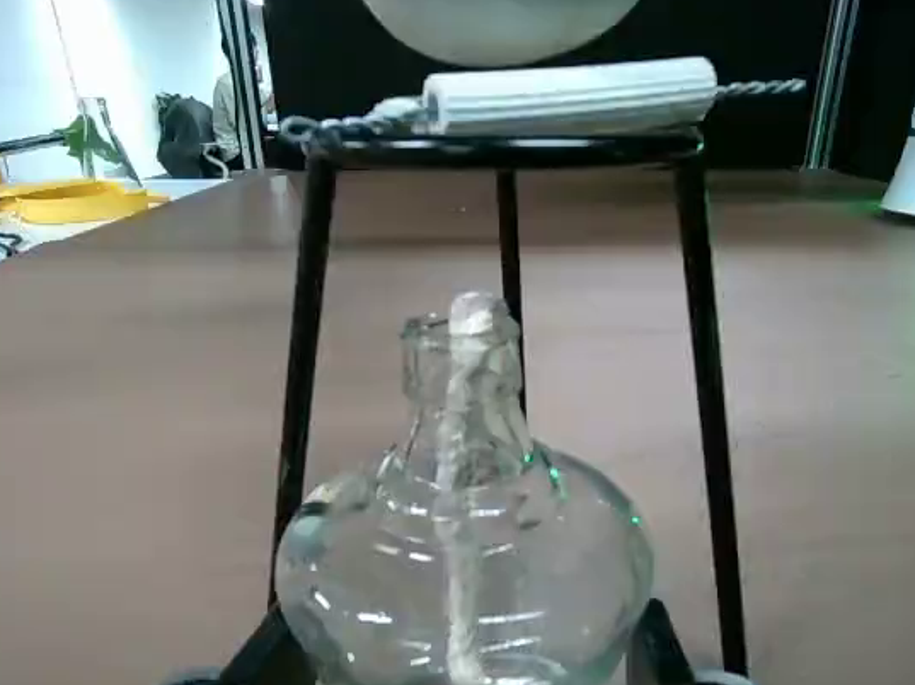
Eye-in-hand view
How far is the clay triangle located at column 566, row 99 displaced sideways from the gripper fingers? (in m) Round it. I'd say 0.02 metres right.
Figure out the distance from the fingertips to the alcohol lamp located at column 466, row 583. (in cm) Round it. About 4 centimetres.
